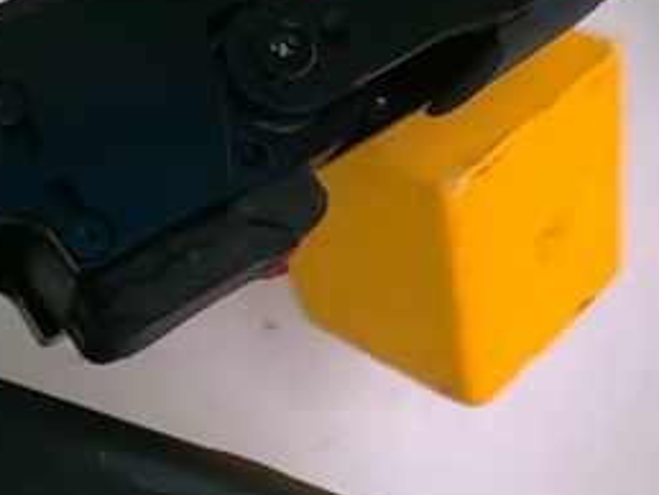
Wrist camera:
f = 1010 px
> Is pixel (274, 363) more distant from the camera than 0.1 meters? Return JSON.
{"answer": true}
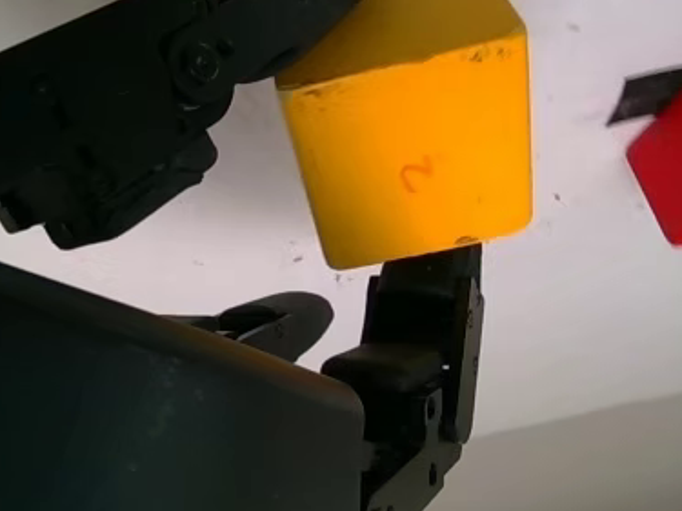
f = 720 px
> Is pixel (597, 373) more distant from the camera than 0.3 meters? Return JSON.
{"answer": true}
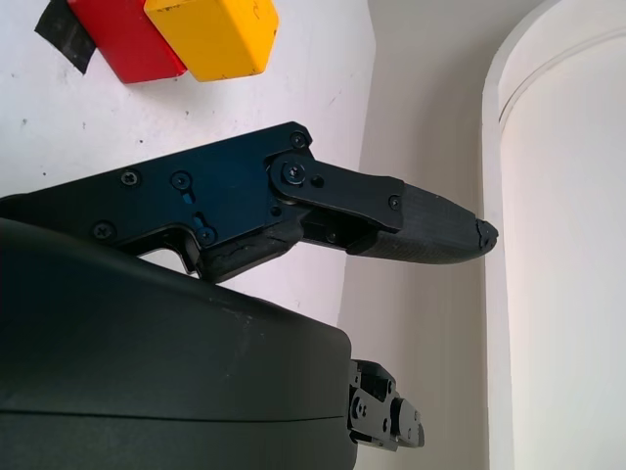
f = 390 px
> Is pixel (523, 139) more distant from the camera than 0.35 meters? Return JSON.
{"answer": true}
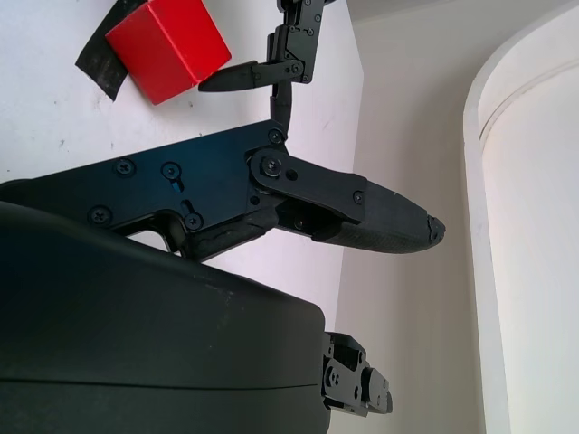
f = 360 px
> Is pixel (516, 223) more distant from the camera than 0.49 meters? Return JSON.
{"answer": true}
